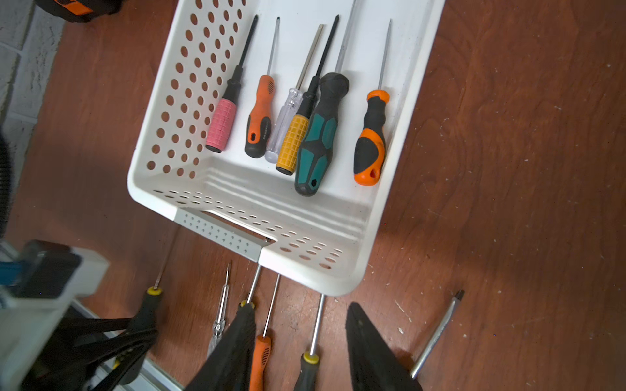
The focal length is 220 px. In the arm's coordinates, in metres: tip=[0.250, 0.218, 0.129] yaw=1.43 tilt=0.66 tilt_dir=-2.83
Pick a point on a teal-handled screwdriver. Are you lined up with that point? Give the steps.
Teal-handled screwdriver: at (314, 159)
Spot straight below the gripper: (320, 289)
Gap right in the image ≈ -0.016 m
Gap up in the image ≈ 0.089 m
Image right, in the arm's axes = (cos(yaw), sin(yaw)) = (cos(1.43), sin(1.43)) = (0.140, 0.990)
Image up, in the arm's axes = (-sin(yaw), cos(yaw)) = (-0.990, 0.140)
Move = gap right × image right + gap up × image up = -0.016 × (0.140, 0.990) + 0.089 × (-0.990, 0.140) = (-0.090, -0.003) m
New position = tip + move = (0.250, 0.218) + (-0.090, -0.003) = (0.160, 0.215) m
Length of the move = √((-0.090)² + (-0.003)²) = 0.090 m
Lined up (within 0.02 m)? 0.090 ≥ 0.02, so no
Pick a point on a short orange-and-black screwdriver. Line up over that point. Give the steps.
Short orange-and-black screwdriver: at (370, 143)
Spot straight below the gripper: (320, 289)
Gap right in the image ≈ 0.032 m
Gap up in the image ≈ 0.099 m
Image right, in the arm's axes = (cos(yaw), sin(yaw)) = (cos(1.43), sin(1.43)) = (0.140, 0.990)
Image up, in the arm's axes = (-sin(yaw), cos(yaw)) = (-0.990, 0.140)
Move = gap right × image right + gap up × image up = 0.032 × (0.140, 0.990) + 0.099 × (-0.990, 0.140) = (-0.094, 0.046) m
New position = tip + move = (0.250, 0.218) + (-0.094, 0.046) = (0.156, 0.264) m
Length of the move = √((-0.094)² + 0.046²) = 0.105 m
Lined up before moving (within 0.02 m)? 0.105 ≥ 0.02, so no
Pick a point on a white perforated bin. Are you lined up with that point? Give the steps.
White perforated bin: at (183, 180)
Spot straight below the gripper: (320, 289)
Gap right in the image ≈ -0.163 m
Gap up in the image ≈ 0.081 m
Image right, in the arm's axes = (cos(yaw), sin(yaw)) = (cos(1.43), sin(1.43)) = (0.140, 0.990)
Image up, in the arm's axes = (-sin(yaw), cos(yaw)) = (-0.990, 0.140)
Move = gap right × image right + gap up × image up = -0.163 × (0.140, 0.990) + 0.081 × (-0.990, 0.140) = (-0.103, -0.150) m
New position = tip + move = (0.250, 0.218) + (-0.103, -0.150) = (0.147, 0.068) m
Length of the move = √((-0.103)² + (-0.150)²) = 0.182 m
Lined up (within 0.02 m)? 0.182 ≥ 0.02, so no
